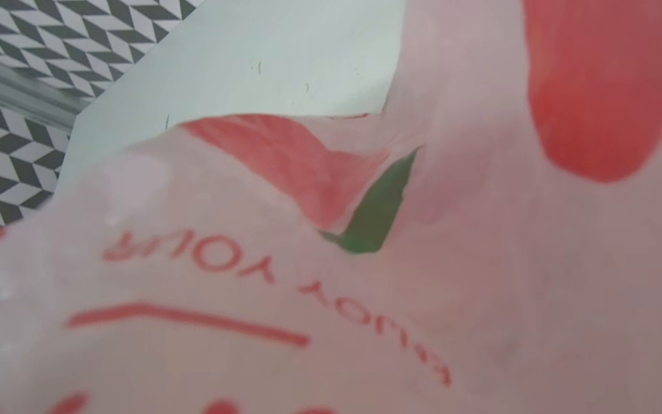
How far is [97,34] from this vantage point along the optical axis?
0.478 m

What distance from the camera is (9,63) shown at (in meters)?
0.526

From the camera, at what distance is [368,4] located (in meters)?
0.214

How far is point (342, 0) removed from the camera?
230 millimetres

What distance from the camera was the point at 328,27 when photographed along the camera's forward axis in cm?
23.2

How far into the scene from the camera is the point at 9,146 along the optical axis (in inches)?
22.84

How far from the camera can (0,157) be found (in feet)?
1.885

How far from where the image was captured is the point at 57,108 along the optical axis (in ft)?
1.890
